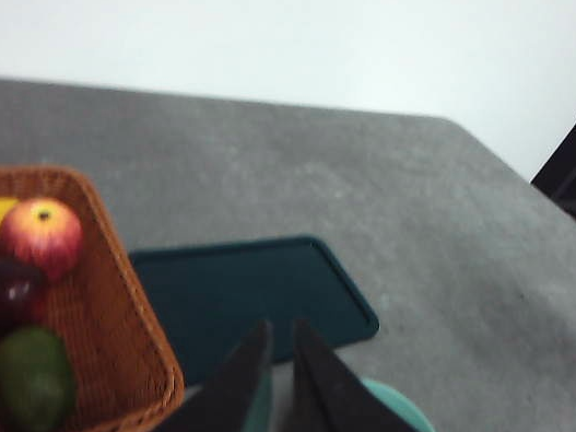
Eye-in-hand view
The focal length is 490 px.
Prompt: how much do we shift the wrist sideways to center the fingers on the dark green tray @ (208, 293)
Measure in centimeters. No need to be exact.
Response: 8 centimeters left.

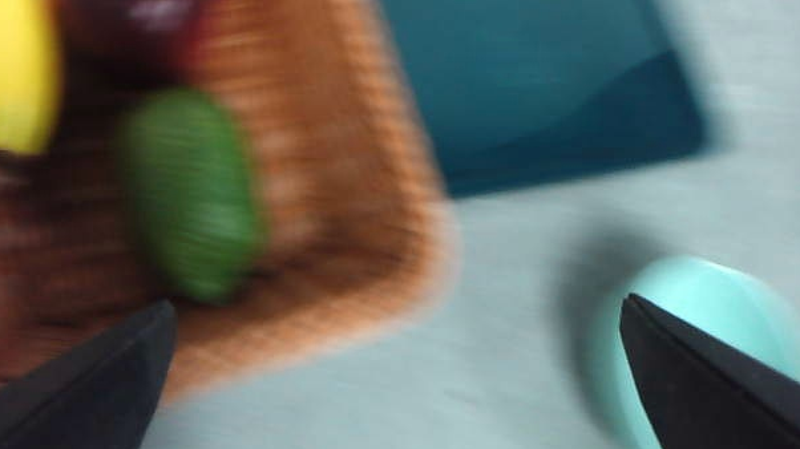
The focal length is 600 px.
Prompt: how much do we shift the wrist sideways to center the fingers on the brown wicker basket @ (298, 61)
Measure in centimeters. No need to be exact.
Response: 5 centimeters left.

